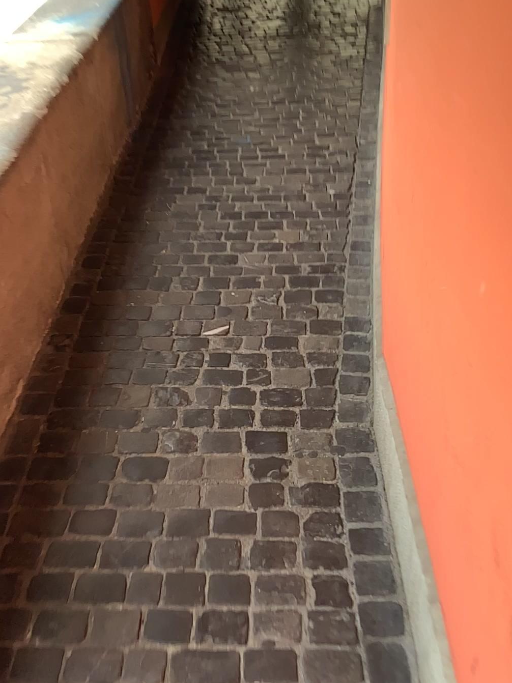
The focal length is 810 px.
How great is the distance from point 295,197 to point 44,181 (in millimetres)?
1156

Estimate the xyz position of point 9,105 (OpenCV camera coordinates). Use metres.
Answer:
(-0.82, -0.78, 2.60)

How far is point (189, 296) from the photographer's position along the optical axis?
273cm

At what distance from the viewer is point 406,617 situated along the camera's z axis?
1605 mm

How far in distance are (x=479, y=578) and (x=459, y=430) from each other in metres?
0.21

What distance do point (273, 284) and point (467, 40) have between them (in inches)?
67.8

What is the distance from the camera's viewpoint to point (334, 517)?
190 centimetres

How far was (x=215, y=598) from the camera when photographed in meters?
1.74

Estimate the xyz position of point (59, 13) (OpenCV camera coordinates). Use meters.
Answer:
(-0.94, -1.57, 3.74)

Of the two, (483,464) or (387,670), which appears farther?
(387,670)

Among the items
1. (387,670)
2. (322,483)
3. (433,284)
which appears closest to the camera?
(433,284)

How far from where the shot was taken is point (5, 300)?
219cm

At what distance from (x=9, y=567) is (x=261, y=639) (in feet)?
1.92

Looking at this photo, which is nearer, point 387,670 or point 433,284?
point 433,284

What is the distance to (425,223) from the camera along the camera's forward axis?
146 centimetres

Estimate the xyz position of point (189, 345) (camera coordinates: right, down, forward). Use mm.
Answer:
(-205, 13, 2482)

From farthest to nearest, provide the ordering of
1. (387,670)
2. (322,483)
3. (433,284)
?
(322,483) > (387,670) > (433,284)

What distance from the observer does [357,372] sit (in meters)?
2.35

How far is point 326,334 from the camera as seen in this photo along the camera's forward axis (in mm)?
2498

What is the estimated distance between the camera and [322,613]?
1699 mm

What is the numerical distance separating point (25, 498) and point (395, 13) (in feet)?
4.54

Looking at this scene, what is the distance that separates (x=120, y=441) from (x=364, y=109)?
274cm
